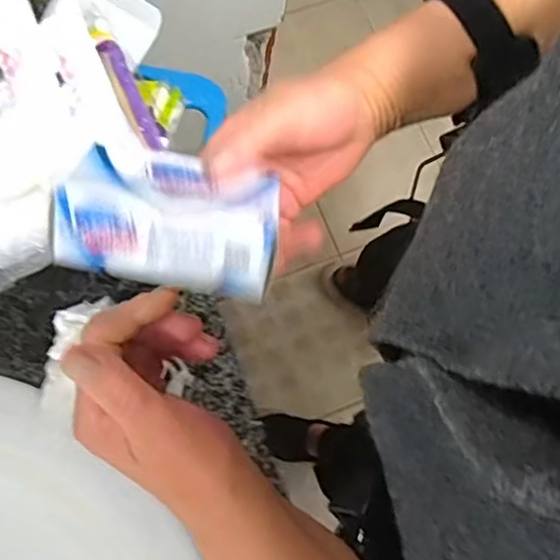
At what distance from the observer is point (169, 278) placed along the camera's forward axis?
10.94 inches

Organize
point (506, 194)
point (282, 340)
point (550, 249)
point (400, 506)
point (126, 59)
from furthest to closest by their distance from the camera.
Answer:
1. point (282, 340)
2. point (126, 59)
3. point (400, 506)
4. point (506, 194)
5. point (550, 249)

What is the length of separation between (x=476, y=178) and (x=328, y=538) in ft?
0.651

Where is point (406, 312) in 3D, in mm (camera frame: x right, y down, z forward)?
(62, 16, 310)

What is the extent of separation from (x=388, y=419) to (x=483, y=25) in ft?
0.720

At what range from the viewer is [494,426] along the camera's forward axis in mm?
197

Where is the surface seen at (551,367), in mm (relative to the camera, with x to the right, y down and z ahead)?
(79, 25, 185)

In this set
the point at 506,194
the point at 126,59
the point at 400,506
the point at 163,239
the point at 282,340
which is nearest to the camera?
the point at 506,194

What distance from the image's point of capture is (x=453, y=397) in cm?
22.0

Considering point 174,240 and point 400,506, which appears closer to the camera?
point 174,240

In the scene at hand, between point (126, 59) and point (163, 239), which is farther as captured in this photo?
point (126, 59)

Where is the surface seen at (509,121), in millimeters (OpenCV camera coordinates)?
(95, -66, 255)

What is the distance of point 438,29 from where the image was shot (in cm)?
32.7

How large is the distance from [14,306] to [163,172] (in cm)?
27.4

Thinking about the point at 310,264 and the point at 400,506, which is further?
the point at 310,264

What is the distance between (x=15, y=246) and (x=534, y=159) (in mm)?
351

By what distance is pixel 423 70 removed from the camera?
33.3 centimetres

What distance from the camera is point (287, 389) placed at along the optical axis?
4.140 feet

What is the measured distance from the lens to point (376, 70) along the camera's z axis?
1.083 ft

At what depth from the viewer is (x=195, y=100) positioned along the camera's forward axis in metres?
0.504

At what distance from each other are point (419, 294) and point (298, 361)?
39.06 inches

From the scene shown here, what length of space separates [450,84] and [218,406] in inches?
12.06

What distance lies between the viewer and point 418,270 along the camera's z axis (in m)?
0.308
